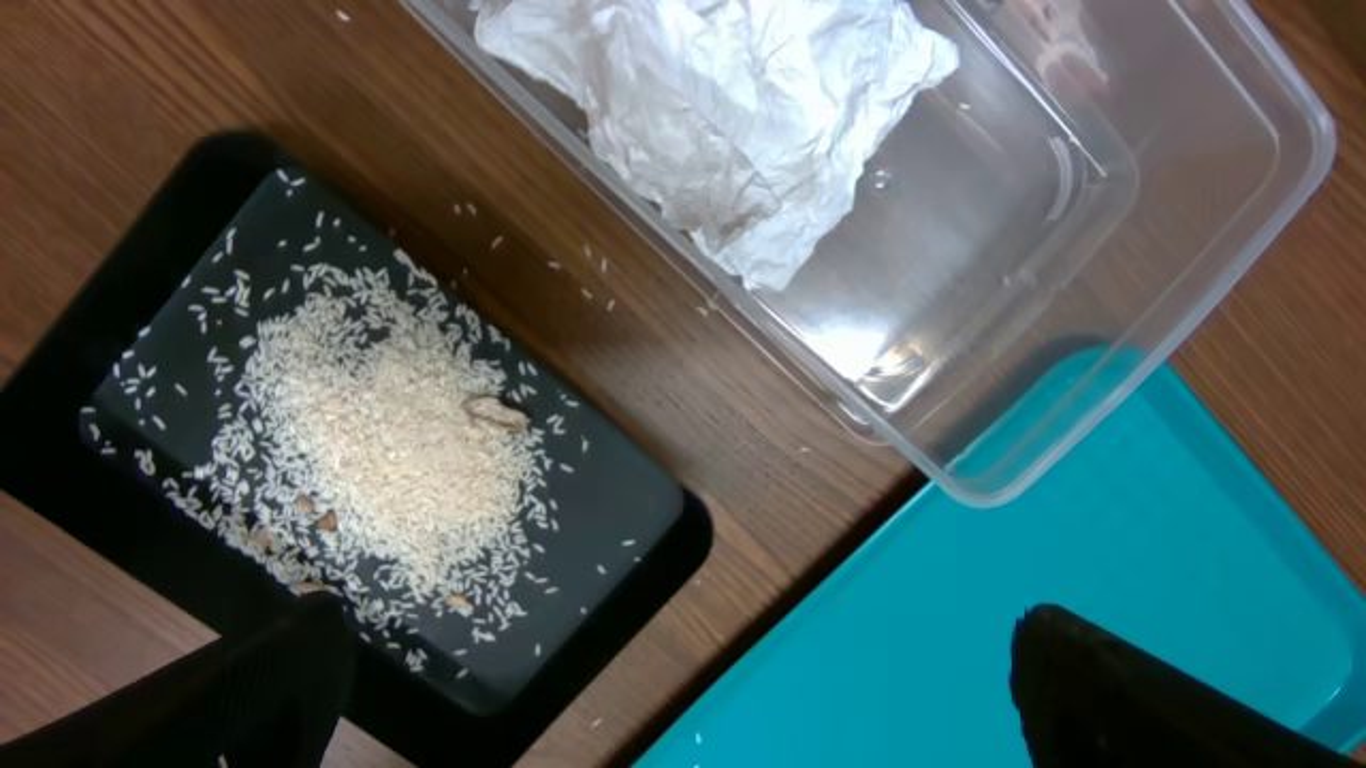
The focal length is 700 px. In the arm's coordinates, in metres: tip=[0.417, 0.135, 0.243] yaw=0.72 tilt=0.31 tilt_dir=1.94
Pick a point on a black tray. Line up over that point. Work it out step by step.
Black tray: at (472, 717)
Spot straight below the gripper: (628, 369)
Error right in the image ≈ -0.083 m
Error up in the image ≈ -0.187 m
Image right, in the arm's axes = (cos(yaw), sin(yaw)) = (cos(0.72), sin(0.72)) = (0.752, 0.659)
Image up, in the arm's axes = (-sin(yaw), cos(yaw)) = (-0.659, 0.752)
Move = error right × image right + error up × image up = -0.083 × (0.752, 0.659) + (-0.187) × (-0.659, 0.752) = (0.061, -0.195) m
Goal = tip + move = (0.417, 0.135) + (0.061, -0.195) = (0.478, -0.060) m
Length of the move = √(0.061² + (-0.195)²) = 0.204 m
Already lined up (within 0.02 m)? 0.204 ≥ 0.02, so no
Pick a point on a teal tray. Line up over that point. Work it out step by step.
Teal tray: at (1155, 540)
Spot straight below the gripper: (628, 369)
Error right in the image ≈ 0.288 m
Error up in the image ≈ -0.095 m
Image right, in the arm's axes = (cos(yaw), sin(yaw)) = (cos(0.72), sin(0.72)) = (0.752, 0.659)
Image up, in the arm's axes = (-sin(yaw), cos(yaw)) = (-0.659, 0.752)
Move = error right × image right + error up × image up = 0.288 × (0.752, 0.659) + (-0.095) × (-0.659, 0.752) = (0.279, 0.118) m
Goal = tip + move = (0.417, 0.135) + (0.279, 0.118) = (0.696, 0.253) m
Length of the move = √(0.279² + 0.118²) = 0.303 m
Already lined up (within 0.02 m)? 0.303 ≥ 0.02, so no
